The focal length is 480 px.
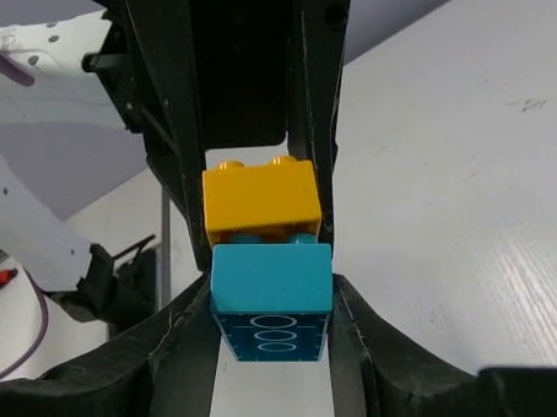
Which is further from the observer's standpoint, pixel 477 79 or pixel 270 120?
pixel 477 79

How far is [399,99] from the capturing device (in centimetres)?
64.0

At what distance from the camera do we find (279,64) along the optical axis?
0.196m

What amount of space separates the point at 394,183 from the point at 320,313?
472 mm

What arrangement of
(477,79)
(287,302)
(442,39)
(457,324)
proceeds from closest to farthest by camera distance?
(287,302) → (457,324) → (477,79) → (442,39)

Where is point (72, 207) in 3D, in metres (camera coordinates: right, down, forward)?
(-0.398, -0.001, 0.942)

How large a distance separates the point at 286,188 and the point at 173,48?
6.2 cm

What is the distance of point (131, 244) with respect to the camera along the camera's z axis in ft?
2.603

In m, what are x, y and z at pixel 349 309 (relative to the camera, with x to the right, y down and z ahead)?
(0.016, 0.023, 0.108)

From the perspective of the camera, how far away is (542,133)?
1.635 ft

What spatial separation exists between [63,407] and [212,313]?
0.076 metres

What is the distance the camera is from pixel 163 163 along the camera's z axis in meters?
0.196

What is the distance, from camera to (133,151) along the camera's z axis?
0.864 m

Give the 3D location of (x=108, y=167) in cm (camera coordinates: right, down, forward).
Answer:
(-30.8, -7.4, 88.3)

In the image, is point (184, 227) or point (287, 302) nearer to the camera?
point (287, 302)

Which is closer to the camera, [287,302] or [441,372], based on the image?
[441,372]

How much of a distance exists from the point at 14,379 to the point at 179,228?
0.370m

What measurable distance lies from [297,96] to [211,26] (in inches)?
1.64

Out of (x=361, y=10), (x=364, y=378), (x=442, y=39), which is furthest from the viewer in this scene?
(x=361, y=10)

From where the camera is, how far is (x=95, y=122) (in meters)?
0.329

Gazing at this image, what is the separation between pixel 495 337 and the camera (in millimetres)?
420

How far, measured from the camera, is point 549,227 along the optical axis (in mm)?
445

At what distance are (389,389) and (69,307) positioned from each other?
0.621 m
